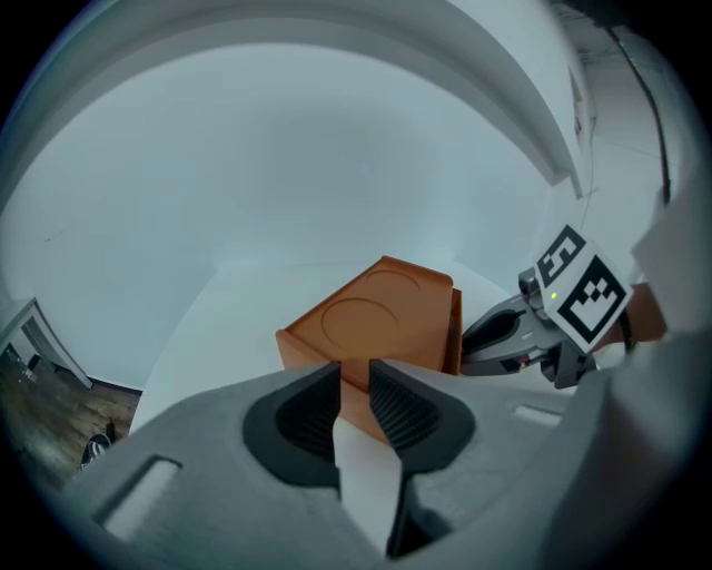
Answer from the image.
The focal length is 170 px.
(1) Which is more close to camera, the spot at pixel column 264, row 344 or the spot at pixel column 394, row 263? Use a full sentence.
Solution: Between the spot at pixel column 264, row 344 and the spot at pixel column 394, row 263, the one that comes first in depth is the spot at pixel column 264, row 344.
(2) Which is more close to camera, the spot at pixel column 231, row 153 or the box at column 378, row 312? Use a full sentence.
Solution: Between the spot at pixel column 231, row 153 and the box at column 378, row 312, the one that comes first in depth is the box at column 378, row 312.
(3) Which is more close to camera, the spot at pixel column 304, row 165 or the spot at pixel column 421, row 396? Use a full sentence.
Solution: Between the spot at pixel column 304, row 165 and the spot at pixel column 421, row 396, the one that comes first in depth is the spot at pixel column 421, row 396.
(4) Which is more close to camera, the spot at pixel column 328, row 343 or the spot at pixel column 423, row 291? Use a full sentence.
Solution: Between the spot at pixel column 328, row 343 and the spot at pixel column 423, row 291, the one that comes first in depth is the spot at pixel column 328, row 343.
